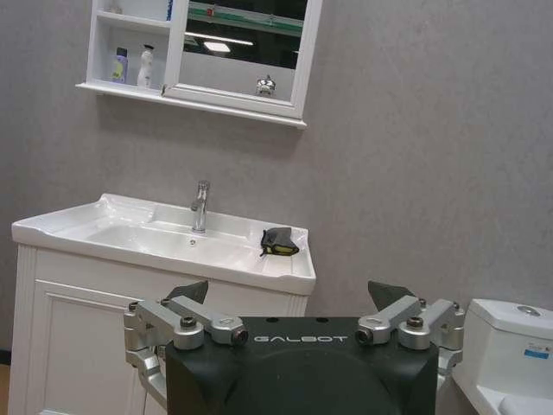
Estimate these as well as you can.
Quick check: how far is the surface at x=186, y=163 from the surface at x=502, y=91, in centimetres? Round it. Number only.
117
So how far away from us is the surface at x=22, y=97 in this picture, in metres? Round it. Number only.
1.27
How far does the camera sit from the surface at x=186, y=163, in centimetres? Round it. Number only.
128
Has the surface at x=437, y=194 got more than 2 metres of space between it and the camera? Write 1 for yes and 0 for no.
0
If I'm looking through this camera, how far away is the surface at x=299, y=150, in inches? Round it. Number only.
49
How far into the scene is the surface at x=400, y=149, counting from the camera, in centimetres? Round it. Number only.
123
